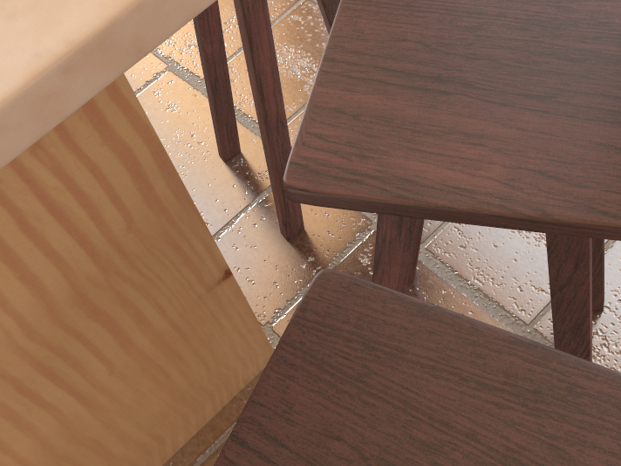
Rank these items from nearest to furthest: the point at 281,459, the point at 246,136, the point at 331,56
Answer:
1. the point at 281,459
2. the point at 331,56
3. the point at 246,136

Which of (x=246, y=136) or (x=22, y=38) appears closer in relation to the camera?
(x=22, y=38)

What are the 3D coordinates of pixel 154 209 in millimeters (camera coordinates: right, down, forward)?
(-227, -34, 1122)

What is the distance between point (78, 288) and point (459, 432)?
0.63m

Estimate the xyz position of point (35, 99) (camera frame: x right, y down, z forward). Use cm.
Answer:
(-16, -8, 44)

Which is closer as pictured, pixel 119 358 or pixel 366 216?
pixel 119 358

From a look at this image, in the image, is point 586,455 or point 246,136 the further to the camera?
point 246,136

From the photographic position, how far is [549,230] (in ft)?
2.63

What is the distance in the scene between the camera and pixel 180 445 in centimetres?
161

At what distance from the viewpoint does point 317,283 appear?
0.79 m

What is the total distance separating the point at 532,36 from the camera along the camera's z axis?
0.91 metres

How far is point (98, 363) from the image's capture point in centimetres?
124

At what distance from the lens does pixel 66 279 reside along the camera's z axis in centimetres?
107

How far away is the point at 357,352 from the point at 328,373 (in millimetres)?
35

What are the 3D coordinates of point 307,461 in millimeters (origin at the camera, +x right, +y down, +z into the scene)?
(-3, 207, 701)

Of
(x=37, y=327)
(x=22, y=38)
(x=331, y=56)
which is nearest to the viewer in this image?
(x=22, y=38)

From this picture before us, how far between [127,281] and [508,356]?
649 mm

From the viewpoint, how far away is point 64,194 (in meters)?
0.98

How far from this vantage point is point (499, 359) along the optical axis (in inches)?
28.3

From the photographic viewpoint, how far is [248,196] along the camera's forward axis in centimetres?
193

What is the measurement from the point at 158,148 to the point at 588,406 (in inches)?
25.3

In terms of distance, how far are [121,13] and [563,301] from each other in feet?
2.61

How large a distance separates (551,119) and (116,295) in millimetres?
681
